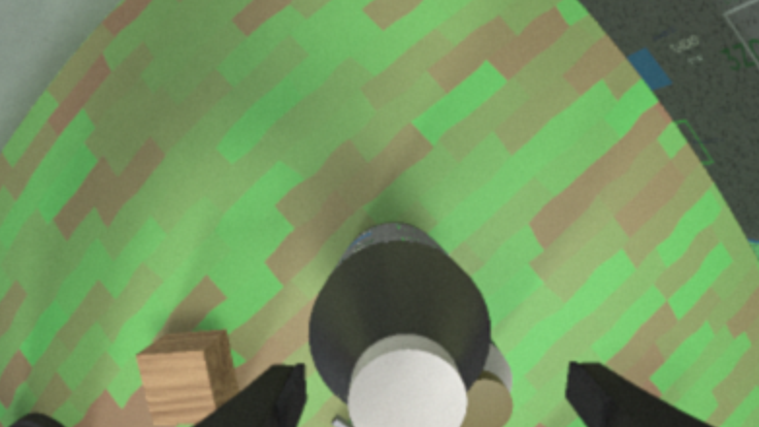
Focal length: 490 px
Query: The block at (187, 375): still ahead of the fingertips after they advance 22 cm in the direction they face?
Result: nope
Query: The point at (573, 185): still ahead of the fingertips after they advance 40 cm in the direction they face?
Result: nope
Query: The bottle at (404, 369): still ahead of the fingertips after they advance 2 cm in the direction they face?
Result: nope
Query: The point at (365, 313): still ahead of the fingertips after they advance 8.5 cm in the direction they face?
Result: nope
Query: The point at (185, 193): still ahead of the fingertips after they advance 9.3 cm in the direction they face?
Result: yep
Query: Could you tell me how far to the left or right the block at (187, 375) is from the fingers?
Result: 13.5 cm left
